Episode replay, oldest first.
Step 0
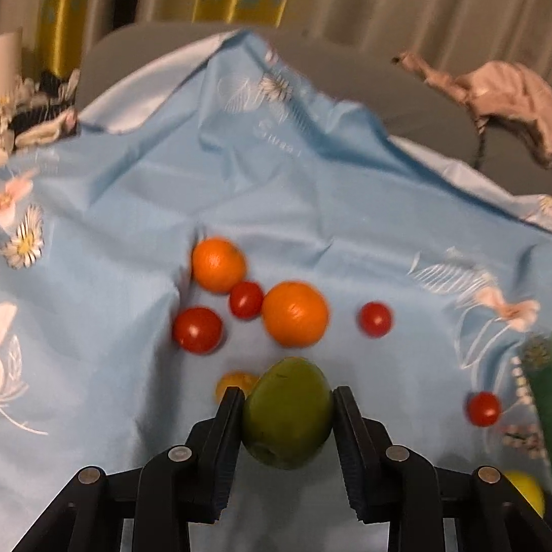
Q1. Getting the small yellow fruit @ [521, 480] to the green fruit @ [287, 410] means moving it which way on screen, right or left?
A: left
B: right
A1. A: left

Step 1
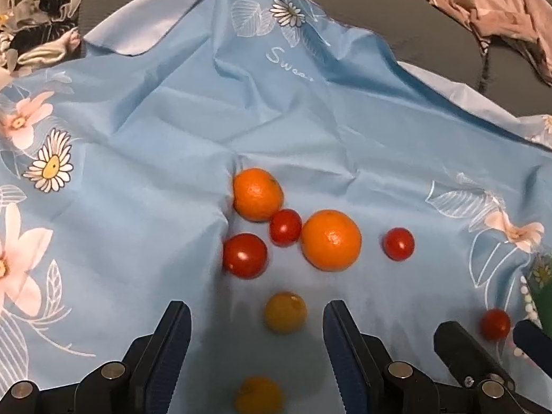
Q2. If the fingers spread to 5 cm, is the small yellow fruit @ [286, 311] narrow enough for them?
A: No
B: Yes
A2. B: Yes

